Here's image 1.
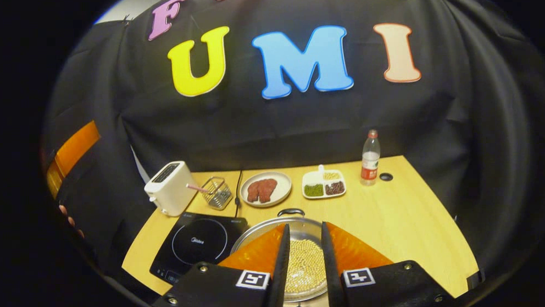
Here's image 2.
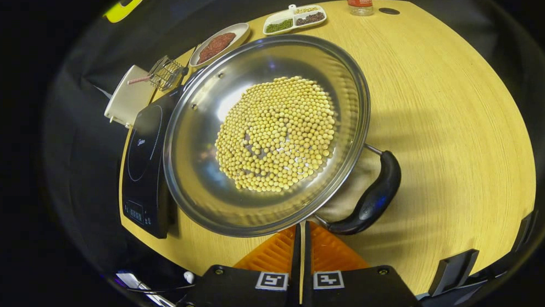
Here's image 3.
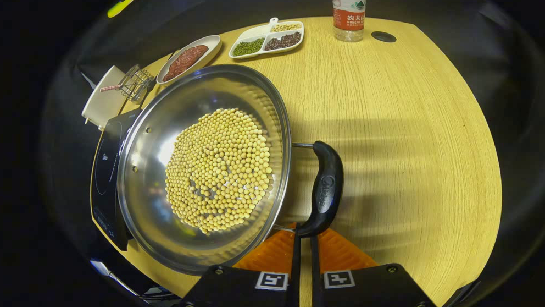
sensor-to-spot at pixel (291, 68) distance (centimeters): 27
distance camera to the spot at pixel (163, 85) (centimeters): 34
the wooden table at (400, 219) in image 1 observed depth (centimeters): 39
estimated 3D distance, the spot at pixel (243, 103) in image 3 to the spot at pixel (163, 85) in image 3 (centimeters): 28
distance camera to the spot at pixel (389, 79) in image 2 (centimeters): 19
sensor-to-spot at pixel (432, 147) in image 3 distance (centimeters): 15
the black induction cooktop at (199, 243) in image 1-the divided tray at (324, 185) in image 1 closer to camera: black induction cooktop
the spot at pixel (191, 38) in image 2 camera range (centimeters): 54
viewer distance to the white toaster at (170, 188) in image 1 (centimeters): 59
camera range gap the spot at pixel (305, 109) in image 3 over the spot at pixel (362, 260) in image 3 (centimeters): 15
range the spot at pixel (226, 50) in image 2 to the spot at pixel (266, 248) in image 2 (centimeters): 45
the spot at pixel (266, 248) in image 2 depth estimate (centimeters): 10
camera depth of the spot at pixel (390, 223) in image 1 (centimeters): 39
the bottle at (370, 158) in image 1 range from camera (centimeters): 52
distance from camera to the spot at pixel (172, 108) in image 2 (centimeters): 32
